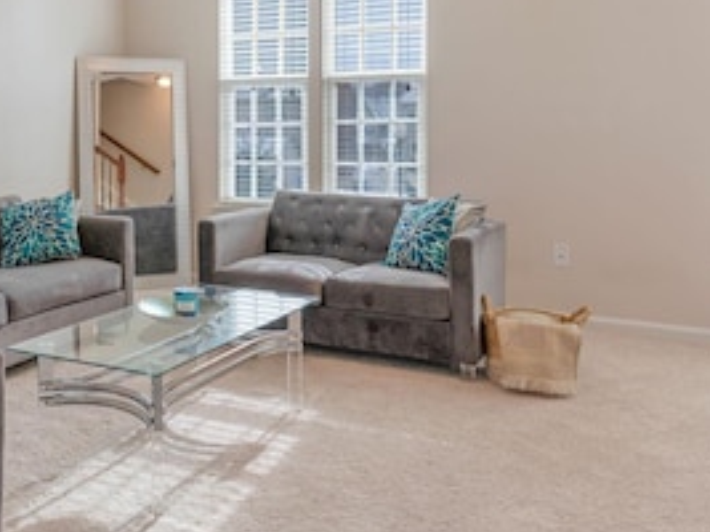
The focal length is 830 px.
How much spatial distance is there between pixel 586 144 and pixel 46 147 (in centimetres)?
341

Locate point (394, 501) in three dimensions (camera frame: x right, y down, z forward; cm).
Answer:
(10, 74, 291)

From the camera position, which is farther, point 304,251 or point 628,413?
point 304,251

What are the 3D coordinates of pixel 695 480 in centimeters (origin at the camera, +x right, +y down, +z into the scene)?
(112, 70, 325)

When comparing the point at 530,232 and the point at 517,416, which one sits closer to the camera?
the point at 517,416

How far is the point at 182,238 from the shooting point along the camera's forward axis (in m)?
6.02

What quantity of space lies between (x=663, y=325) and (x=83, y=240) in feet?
10.9

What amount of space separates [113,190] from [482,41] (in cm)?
274

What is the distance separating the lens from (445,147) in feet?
17.9

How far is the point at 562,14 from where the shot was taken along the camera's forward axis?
512 centimetres

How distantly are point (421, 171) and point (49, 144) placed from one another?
8.21 ft

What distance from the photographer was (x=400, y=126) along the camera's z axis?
5.58m

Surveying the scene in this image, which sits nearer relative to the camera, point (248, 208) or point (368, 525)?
point (368, 525)

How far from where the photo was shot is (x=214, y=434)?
3.40 m

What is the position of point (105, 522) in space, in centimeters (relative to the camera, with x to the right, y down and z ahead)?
(-78, 79, 262)

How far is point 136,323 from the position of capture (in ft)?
11.2

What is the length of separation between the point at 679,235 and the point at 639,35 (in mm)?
1142

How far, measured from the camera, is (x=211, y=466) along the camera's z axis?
3.09 m

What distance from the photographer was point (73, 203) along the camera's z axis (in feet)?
15.2

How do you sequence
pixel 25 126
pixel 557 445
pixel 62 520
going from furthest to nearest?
pixel 25 126 → pixel 557 445 → pixel 62 520

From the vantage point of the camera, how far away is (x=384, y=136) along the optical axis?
221 inches

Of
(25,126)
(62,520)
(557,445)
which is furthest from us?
(25,126)

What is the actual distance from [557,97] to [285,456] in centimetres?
300
